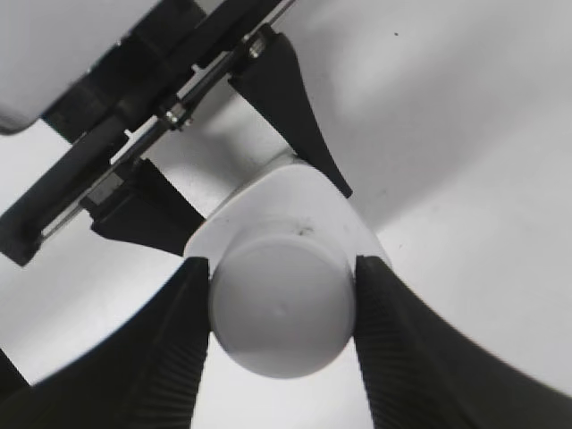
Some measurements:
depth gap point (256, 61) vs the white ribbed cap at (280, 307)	47 millimetres
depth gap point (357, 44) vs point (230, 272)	109 millimetres
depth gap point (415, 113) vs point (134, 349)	141 millimetres
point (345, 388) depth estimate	246 millimetres
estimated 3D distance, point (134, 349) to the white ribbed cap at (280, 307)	39 millimetres
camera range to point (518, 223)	220 millimetres
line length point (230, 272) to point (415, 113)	147 millimetres
